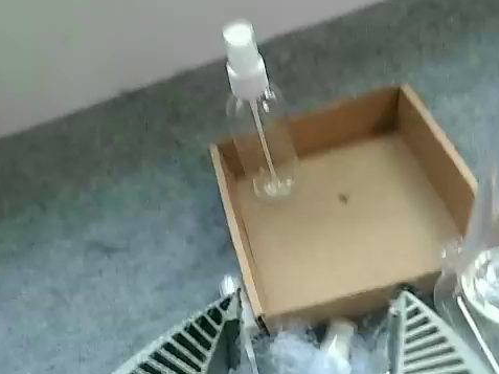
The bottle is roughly 36 mm across.
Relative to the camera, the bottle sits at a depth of 290 mm.
